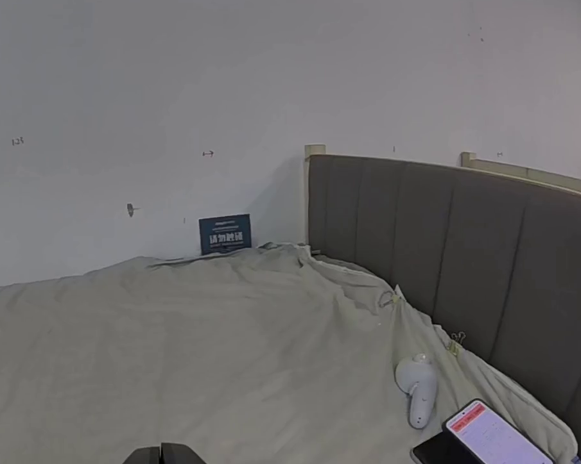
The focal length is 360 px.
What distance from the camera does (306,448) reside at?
15.88 inches

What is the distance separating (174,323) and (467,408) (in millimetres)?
551

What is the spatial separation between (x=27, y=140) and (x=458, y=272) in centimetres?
120.7

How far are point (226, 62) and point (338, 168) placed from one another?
51.7 cm

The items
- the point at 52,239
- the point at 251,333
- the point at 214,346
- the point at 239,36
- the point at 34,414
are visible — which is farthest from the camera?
the point at 239,36

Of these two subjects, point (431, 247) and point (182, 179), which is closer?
point (431, 247)

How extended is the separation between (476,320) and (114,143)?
1.074 metres

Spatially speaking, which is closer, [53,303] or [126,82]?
[53,303]

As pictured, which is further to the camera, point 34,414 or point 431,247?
point 431,247

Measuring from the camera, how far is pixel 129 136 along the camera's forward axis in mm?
1067

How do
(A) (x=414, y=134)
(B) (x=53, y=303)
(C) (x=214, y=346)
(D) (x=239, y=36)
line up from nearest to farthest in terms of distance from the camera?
(C) (x=214, y=346), (B) (x=53, y=303), (D) (x=239, y=36), (A) (x=414, y=134)

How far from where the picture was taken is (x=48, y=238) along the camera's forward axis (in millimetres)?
1009

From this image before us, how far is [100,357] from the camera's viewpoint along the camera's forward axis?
55.0 centimetres

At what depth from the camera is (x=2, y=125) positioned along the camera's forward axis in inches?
34.83

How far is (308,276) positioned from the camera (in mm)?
903

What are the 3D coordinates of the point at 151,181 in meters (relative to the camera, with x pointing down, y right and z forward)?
(-0.173, -0.441, 1.122)

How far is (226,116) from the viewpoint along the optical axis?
1181mm

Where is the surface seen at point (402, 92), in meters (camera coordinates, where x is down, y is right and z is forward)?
(-0.564, 0.485, 1.431)

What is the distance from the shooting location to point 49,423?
1.239ft

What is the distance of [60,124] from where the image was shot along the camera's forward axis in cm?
96.7

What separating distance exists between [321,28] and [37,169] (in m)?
1.112

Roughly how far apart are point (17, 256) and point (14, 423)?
0.829 m

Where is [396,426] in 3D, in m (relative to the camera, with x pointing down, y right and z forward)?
(0.249, 0.160, 0.446)
